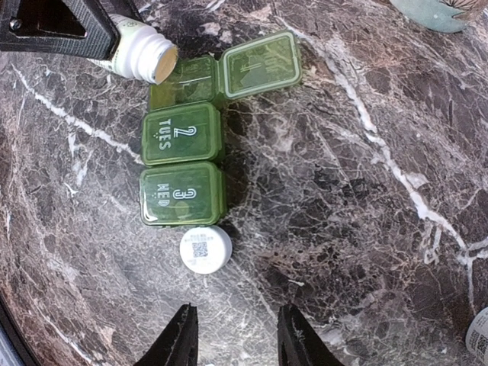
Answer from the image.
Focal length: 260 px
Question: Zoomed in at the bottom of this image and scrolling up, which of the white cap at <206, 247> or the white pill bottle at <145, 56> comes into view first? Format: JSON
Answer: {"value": "the white cap"}

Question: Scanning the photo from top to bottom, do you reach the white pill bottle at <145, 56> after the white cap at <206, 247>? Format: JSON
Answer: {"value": "no"}

